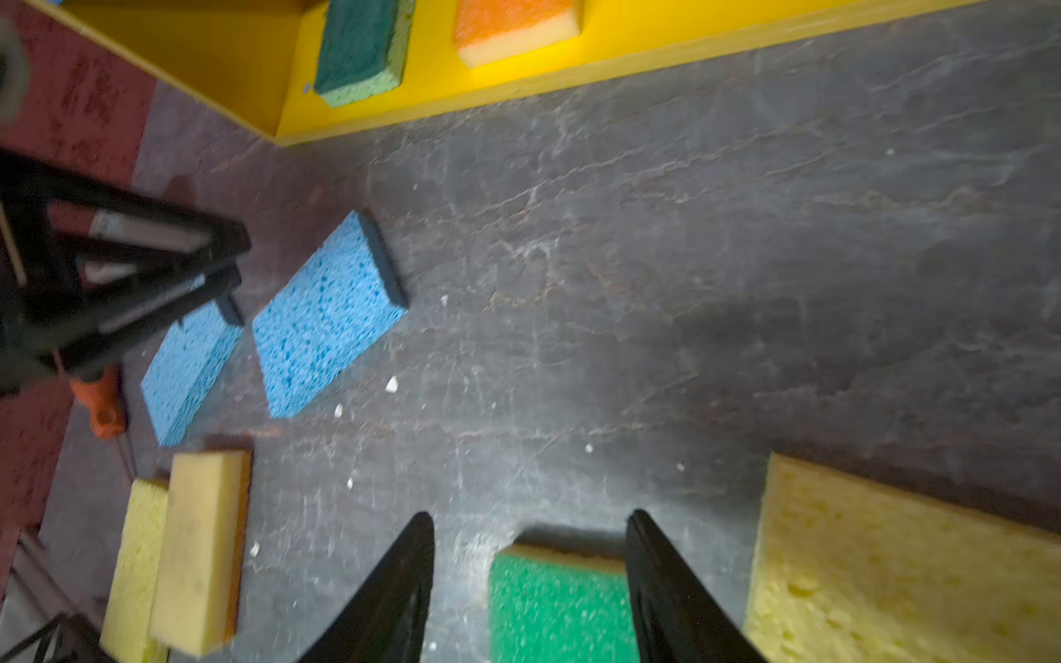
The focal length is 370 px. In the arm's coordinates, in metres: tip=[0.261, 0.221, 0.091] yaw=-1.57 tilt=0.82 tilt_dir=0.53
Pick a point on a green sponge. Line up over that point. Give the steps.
Green sponge: pixel (557, 608)
Spot straight below the gripper: (605, 481)
Error right in the picture: about -0.017 m
Error up in the picture: about -0.043 m
Picture right, in the arm's axes = (cos(yaw), sin(yaw)) = (cos(-1.57), sin(-1.57)) = (0.001, -1.000)
Picture up, in the arm's axes = (-sin(yaw), cos(yaw)) = (1.000, 0.001)
Move = error right * picture right + error up * picture up = -0.017 * (0.001, -1.000) + (-0.043) * (1.000, 0.001) = (-0.043, 0.017) m
Goal = tip + move = (0.261, 0.221) + (-0.043, 0.017) = (0.218, 0.238) m
Distance to move = sqrt((-0.043)^2 + 0.017^2) = 0.046 m
Lined up to begin with (within 0.02 m)? 0.046 >= 0.02, so no
